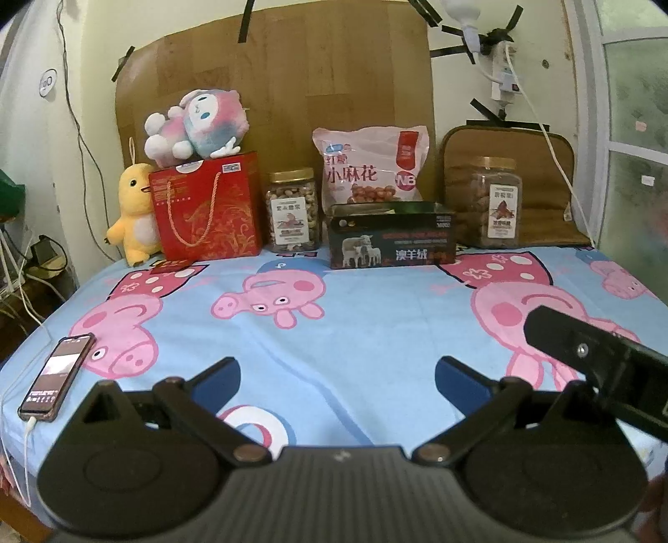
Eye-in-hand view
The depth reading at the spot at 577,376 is 23.4 cm.
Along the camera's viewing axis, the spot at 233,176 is 51.1 cm out.
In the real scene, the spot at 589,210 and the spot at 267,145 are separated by 79.1 cm, point to point.
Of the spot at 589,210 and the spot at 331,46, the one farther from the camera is the spot at 589,210.
